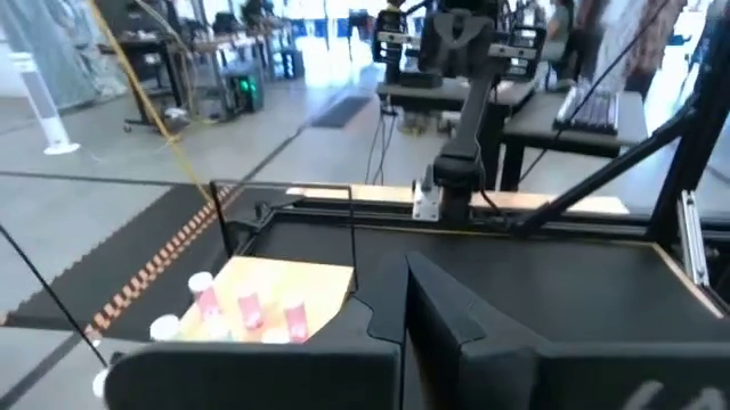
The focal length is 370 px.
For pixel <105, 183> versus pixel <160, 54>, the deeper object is pixel <160, 54>.
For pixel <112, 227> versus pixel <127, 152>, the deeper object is pixel <127, 152>.
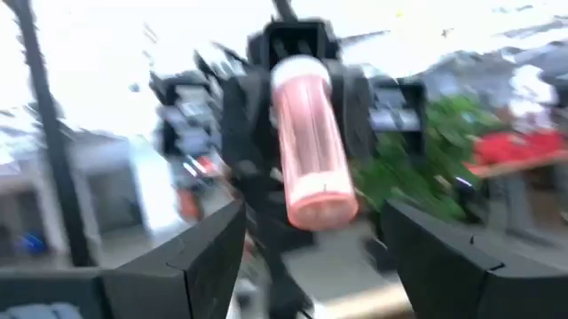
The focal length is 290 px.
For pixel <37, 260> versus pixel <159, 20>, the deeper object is pixel <37, 260>.
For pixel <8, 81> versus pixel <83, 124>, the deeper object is pixel <83, 124>.
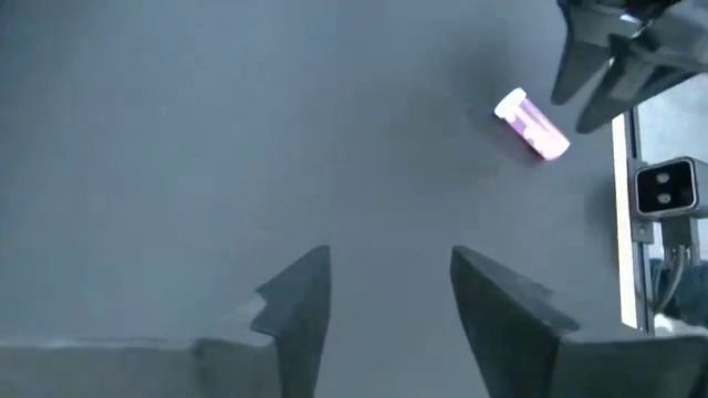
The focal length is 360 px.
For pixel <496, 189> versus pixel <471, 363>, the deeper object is pixel <496, 189>.
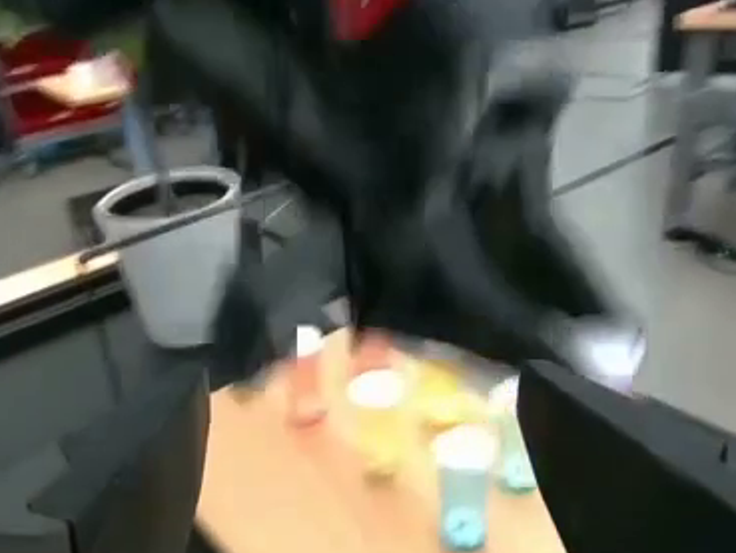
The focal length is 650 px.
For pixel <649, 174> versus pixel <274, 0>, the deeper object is pixel <649, 174>.
